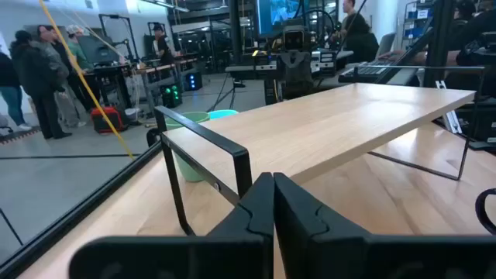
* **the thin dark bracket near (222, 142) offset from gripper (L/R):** left: 2.8 centimeters
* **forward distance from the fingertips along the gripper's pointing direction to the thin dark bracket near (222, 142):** 6.1 centimeters
